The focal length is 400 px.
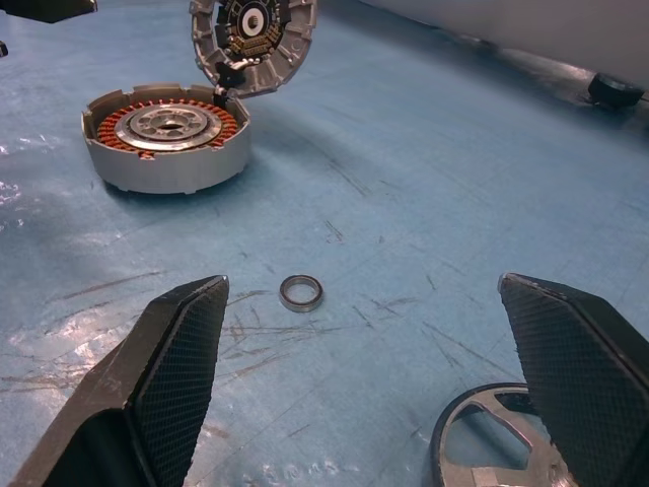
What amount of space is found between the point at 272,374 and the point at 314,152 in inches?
7.11

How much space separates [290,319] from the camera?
0.180 meters

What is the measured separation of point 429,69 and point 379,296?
34.6cm

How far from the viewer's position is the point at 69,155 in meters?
0.259

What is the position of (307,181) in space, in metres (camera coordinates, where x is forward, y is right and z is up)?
(0.267, -0.010, 0.043)

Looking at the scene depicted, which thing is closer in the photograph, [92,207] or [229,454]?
[229,454]

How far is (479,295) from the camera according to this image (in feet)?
0.678

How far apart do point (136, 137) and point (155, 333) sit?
188mm

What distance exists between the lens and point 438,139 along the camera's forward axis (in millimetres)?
328

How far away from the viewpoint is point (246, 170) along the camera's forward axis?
267 mm

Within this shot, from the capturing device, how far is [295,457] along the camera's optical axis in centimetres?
13.9

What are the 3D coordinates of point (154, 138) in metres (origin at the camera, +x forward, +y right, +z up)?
(0.224, -0.095, 0.061)

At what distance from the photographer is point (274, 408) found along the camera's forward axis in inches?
5.92

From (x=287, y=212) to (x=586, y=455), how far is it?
19.0 centimetres

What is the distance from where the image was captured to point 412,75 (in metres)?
0.423

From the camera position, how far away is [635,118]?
405 millimetres

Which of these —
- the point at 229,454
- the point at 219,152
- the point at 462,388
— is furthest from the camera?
the point at 219,152

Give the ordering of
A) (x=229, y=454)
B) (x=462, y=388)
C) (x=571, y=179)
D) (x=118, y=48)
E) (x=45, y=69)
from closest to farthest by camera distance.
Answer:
(x=229, y=454)
(x=462, y=388)
(x=571, y=179)
(x=45, y=69)
(x=118, y=48)

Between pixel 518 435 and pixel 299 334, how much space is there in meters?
0.090

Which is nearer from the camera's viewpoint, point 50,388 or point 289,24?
point 50,388

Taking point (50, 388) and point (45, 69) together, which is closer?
point (50, 388)

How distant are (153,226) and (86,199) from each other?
0.050 metres

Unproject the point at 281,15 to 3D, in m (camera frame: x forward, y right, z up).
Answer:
(0.242, -0.025, 0.141)
